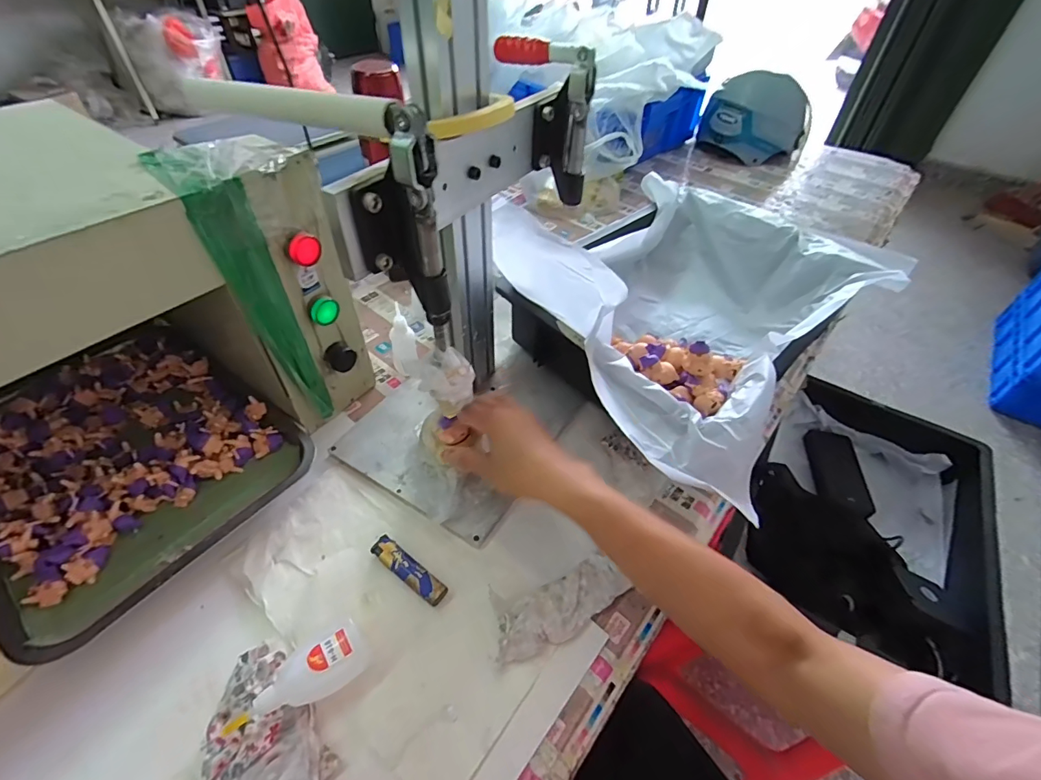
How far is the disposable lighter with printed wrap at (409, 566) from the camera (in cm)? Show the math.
Endpoints: (376, 541), (442, 600)
Physical size: about 8.1 cm
Apparent size = sqrt((442 - 376)^2 + (600 - 541)^2) = 89 px
Focal length: about 460 px
Distance from the camera = focal length * physical size / apparent size = 460 * 8.1 / 89 = 41.9 cm
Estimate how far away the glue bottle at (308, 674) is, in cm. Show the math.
Endpoints: (249, 716), (366, 645)
Physical size: about 10.4 cm
Apparent size = sqrt((366 - 249)^2 + (716 - 645)^2) = 137 px
Distance from the camera = focal length * physical size / apparent size = 460 * 10.4 / 137 = 34.9 cm
